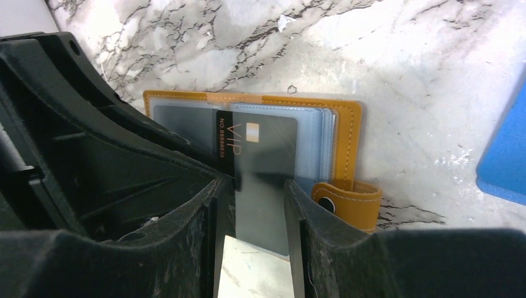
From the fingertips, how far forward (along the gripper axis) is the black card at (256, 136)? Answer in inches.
Close to 1.1 in.
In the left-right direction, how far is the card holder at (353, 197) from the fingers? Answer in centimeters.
That's 5.0 cm to the right.
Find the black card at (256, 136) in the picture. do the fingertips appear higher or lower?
In the picture, the fingertips appear lower than the black card at (256, 136).
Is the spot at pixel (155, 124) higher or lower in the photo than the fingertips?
The spot at pixel (155, 124) is higher in the photo.
